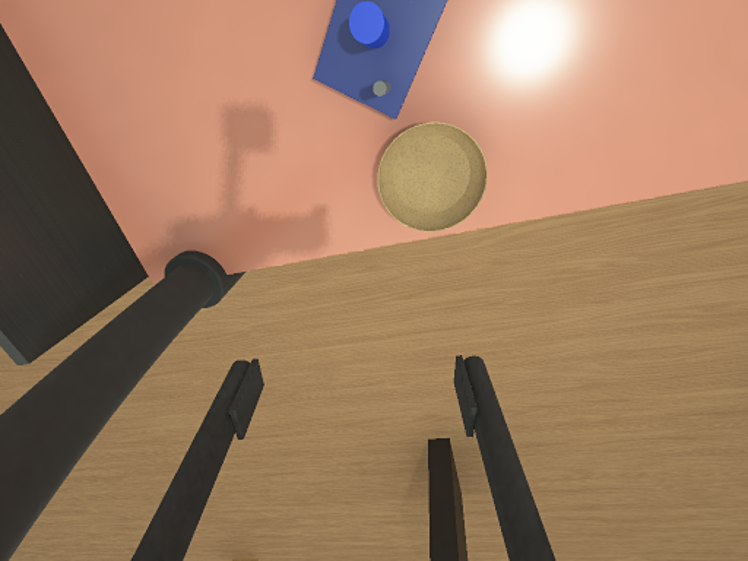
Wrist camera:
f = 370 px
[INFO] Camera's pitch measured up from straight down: 30 degrees
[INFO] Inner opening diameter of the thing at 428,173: 12.2 cm
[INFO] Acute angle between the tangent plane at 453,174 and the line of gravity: 90 degrees
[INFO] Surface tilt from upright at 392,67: 90 degrees
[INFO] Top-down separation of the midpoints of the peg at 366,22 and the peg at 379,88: 5.1 cm
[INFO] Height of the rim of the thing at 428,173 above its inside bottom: 2.5 cm
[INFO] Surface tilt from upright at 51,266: 0 degrees
